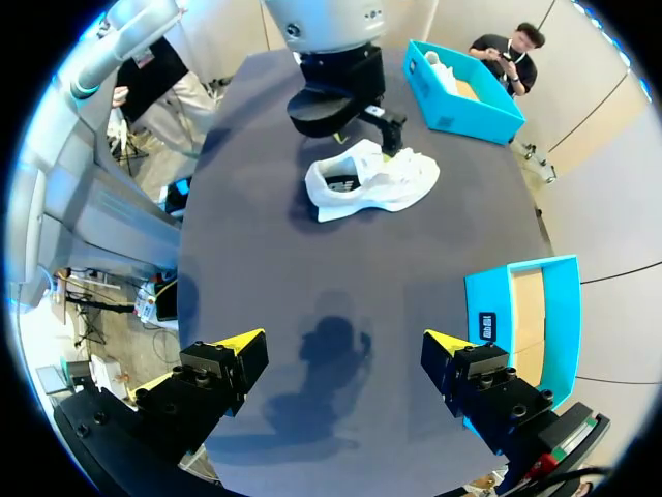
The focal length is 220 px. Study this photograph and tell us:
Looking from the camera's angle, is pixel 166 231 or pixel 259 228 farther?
pixel 166 231

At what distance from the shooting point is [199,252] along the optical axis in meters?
0.408

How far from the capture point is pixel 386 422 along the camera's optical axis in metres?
0.350

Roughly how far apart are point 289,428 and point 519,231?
741 mm

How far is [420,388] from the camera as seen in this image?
369 mm

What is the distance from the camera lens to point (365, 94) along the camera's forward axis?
0.593 feet

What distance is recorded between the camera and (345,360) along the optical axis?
37.8 cm

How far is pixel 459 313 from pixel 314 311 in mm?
299

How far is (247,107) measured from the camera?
0.504 metres

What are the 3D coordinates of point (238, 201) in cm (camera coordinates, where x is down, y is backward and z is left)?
(-12.0, -43.6, 24.0)

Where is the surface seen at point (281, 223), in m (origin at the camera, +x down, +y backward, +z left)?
(-0.065, -0.429, 0.130)

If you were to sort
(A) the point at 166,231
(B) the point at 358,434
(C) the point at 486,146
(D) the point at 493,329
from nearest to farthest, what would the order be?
1. (D) the point at 493,329
2. (B) the point at 358,434
3. (C) the point at 486,146
4. (A) the point at 166,231

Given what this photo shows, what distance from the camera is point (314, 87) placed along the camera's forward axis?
0.594 feet

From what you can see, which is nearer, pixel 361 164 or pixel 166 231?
pixel 361 164

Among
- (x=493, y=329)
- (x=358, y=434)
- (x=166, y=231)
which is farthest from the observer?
(x=166, y=231)

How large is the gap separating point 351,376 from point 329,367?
0.151ft

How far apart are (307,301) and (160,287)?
0.874 metres

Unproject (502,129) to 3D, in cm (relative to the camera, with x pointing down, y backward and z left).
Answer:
(-37.6, -44.8, -47.2)

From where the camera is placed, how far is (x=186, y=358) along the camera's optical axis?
0.064 meters

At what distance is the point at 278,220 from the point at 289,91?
44.6 cm

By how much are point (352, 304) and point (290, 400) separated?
236 millimetres

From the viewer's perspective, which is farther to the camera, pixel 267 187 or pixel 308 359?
pixel 267 187

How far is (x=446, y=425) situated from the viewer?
0.347 metres
